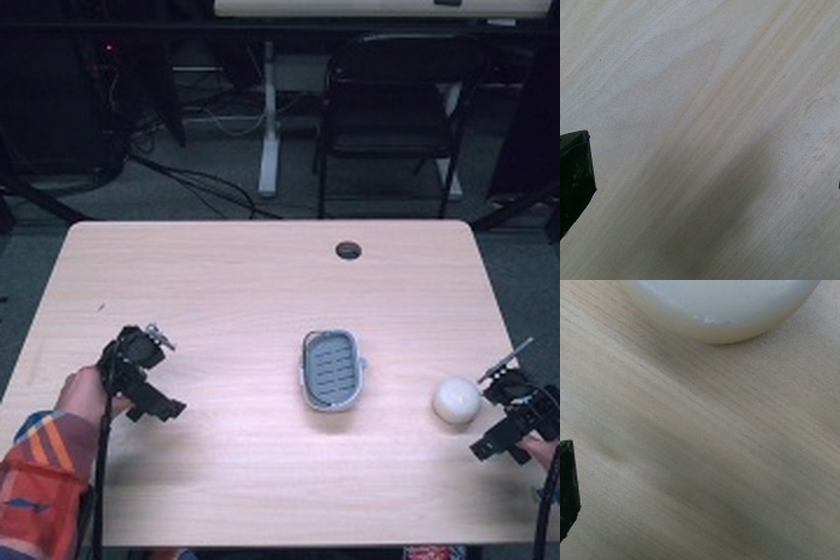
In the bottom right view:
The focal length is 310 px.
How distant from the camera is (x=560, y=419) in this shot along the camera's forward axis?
12.3 centimetres

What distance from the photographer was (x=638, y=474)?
0.418 feet

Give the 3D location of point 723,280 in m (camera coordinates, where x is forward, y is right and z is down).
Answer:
(0.082, 0.006, -0.036)

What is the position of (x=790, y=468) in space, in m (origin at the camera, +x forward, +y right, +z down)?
(0.128, 0.037, 0.020)

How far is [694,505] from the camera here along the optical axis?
130 mm

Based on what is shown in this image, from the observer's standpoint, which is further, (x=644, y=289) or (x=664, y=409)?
(x=664, y=409)

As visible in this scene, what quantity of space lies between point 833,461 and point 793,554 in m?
0.045

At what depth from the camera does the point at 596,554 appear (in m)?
0.133

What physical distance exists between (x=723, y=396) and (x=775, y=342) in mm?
28

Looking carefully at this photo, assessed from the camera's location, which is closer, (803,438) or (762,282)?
(762,282)

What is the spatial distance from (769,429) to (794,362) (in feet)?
0.090

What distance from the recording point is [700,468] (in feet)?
0.419

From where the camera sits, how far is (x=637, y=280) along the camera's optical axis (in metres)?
0.084

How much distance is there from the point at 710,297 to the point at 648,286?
17 mm

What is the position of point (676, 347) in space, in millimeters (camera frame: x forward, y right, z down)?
(120, -9, -28)

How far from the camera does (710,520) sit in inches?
5.17

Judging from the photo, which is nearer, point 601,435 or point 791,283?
point 791,283

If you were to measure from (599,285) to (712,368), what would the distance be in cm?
5.1

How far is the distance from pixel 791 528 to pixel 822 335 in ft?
0.263

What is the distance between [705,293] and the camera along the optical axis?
83 mm

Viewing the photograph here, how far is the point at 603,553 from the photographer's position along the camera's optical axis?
0.435 feet
